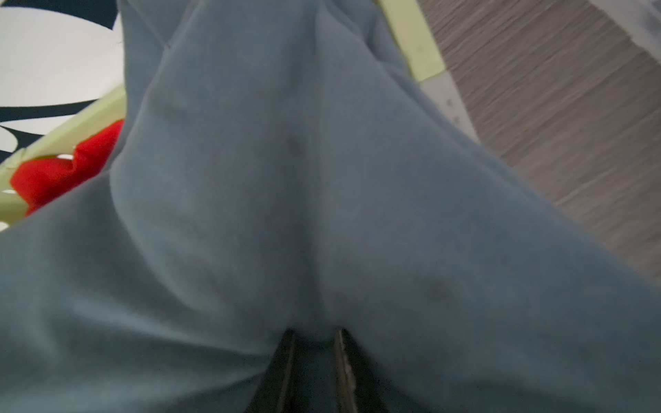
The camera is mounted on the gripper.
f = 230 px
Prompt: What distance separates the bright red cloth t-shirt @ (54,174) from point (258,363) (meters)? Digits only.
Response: 0.17

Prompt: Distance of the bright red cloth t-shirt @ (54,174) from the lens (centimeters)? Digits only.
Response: 14

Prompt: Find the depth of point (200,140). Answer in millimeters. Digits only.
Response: 83

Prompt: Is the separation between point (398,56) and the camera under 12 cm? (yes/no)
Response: Yes

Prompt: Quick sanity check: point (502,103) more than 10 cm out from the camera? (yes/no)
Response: Yes

